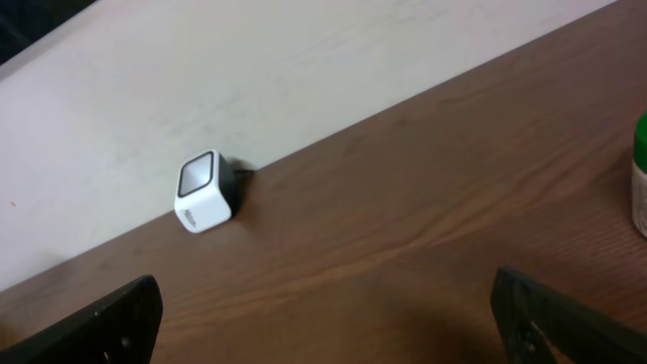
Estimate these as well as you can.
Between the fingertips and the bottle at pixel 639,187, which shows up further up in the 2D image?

The bottle at pixel 639,187.

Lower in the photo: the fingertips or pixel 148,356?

Pixel 148,356.

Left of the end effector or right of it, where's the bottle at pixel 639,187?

Right.

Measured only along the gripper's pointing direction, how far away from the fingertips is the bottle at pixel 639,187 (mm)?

114 mm.

